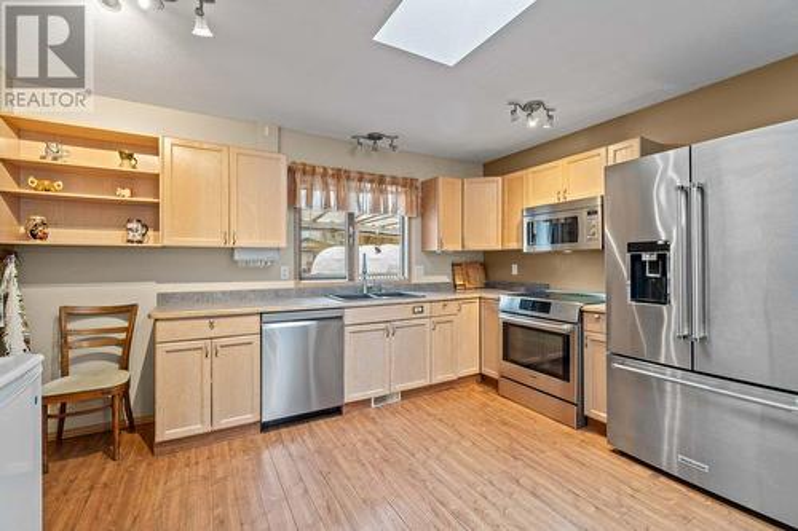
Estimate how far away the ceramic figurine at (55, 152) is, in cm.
250.4
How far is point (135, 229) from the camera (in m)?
2.740
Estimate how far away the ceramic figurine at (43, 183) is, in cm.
249.4
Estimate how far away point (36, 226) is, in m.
2.459
